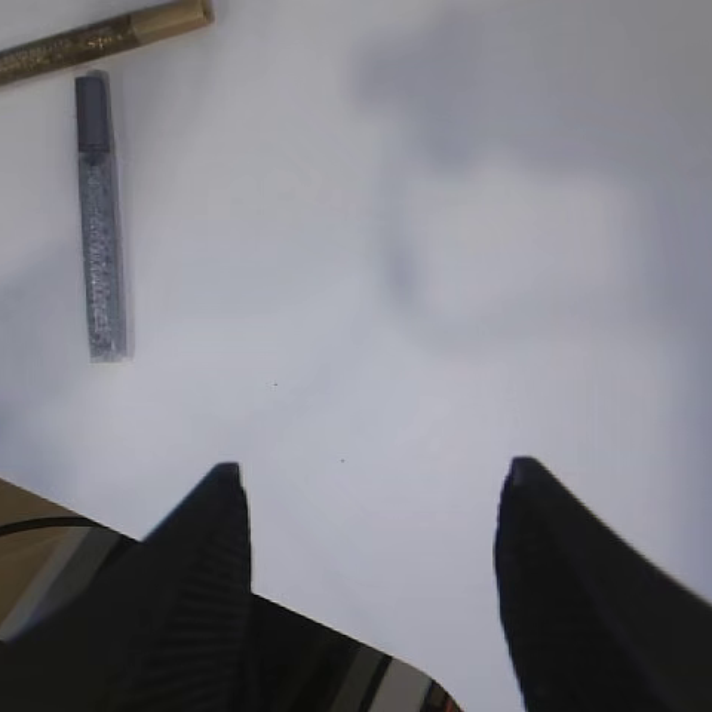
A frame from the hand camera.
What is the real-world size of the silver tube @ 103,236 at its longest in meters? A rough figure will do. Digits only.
0.13

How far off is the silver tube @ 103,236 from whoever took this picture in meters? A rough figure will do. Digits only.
0.34

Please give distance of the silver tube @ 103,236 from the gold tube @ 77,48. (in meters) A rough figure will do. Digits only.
0.08

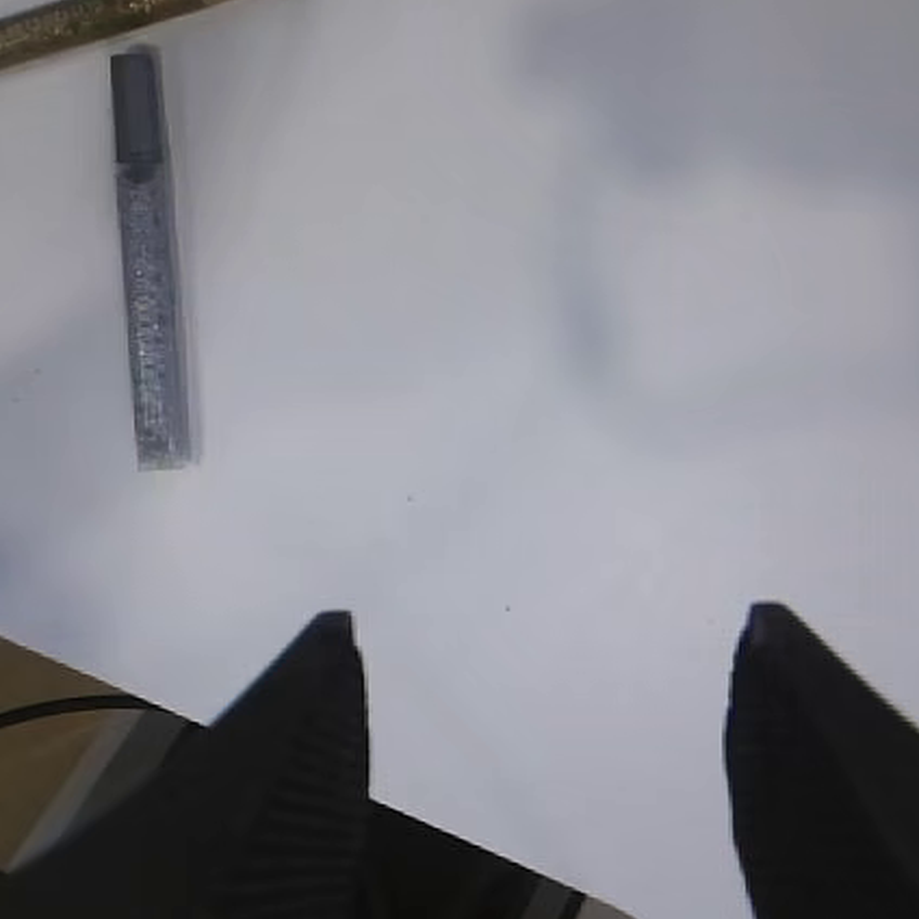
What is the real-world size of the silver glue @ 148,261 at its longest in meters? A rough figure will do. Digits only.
0.13

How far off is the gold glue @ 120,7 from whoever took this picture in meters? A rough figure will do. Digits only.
0.33

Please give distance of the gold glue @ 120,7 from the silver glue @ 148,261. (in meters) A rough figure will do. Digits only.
0.08

